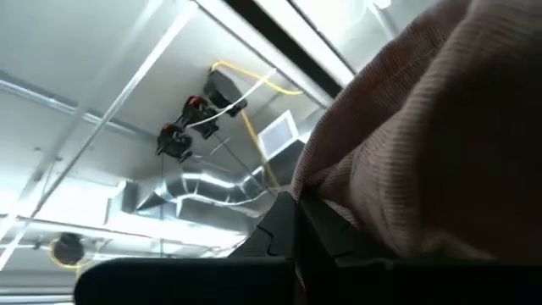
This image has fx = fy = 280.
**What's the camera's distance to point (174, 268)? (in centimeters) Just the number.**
3.4

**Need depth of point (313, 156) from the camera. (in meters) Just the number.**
0.100

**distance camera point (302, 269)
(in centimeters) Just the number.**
9.1

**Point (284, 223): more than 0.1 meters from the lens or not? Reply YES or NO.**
NO

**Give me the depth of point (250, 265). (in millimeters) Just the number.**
35

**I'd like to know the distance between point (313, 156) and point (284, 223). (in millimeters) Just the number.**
33

